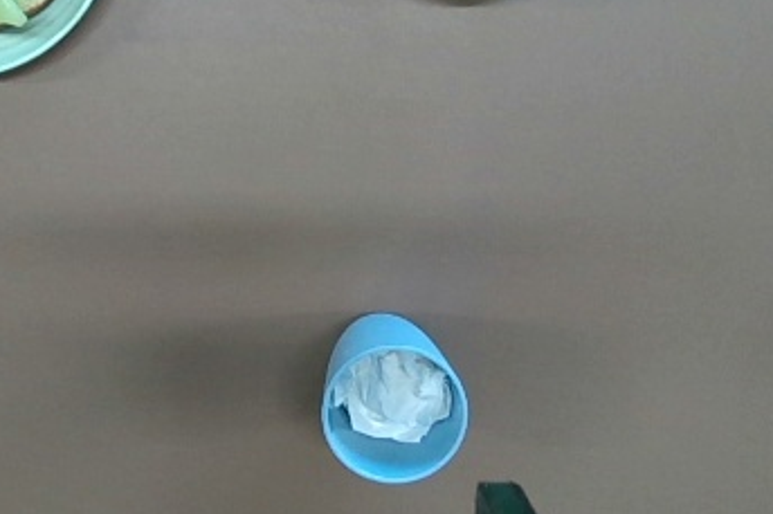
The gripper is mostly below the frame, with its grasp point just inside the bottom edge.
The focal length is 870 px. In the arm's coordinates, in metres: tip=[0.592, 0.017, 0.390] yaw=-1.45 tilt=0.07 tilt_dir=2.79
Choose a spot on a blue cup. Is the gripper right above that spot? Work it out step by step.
Blue cup: at (383, 461)
Going straight down, the gripper lands at: (281, 175)
Gap right in the picture ≈ 0.057 m
Gap up in the picture ≈ -0.149 m
Picture right, in the arm's axes = (cos(yaw), sin(yaw)) = (cos(-1.45), sin(-1.45)) = (0.121, -0.993)
Picture up, in the arm's axes = (-sin(yaw), cos(yaw)) = (0.993, 0.121)
Move = gap right × picture right + gap up × picture up = 0.057 × (0.121, -0.993) + (-0.149) × (0.993, 0.121) = (-0.141, -0.075) m
New position = tip + move = (0.592, 0.017) + (-0.141, -0.075) = (0.451, -0.058) m
Distance to move = √((-0.141)² + (-0.075)²) = 0.160 m
Lined up (within 0.02 m)? 0.160 ≥ 0.02, so no
